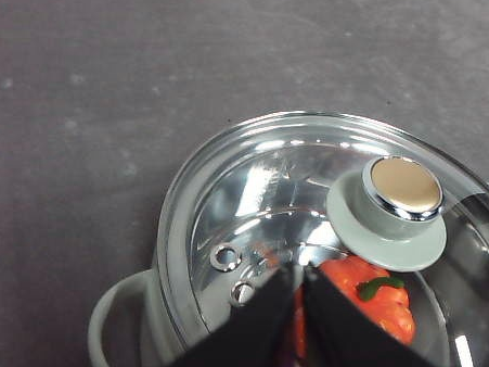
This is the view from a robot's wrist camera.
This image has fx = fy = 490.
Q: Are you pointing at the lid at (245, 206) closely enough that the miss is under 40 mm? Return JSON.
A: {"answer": false}
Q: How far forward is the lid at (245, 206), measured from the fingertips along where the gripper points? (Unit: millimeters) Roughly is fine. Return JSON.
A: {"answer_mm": 183}
